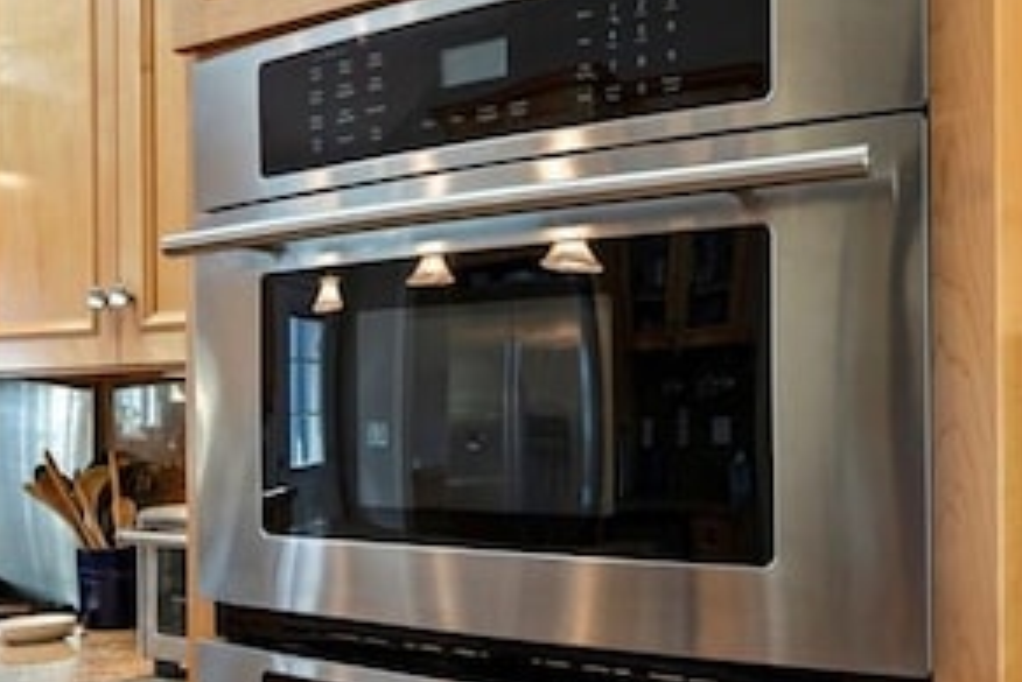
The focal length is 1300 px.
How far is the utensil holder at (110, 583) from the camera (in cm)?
225.4
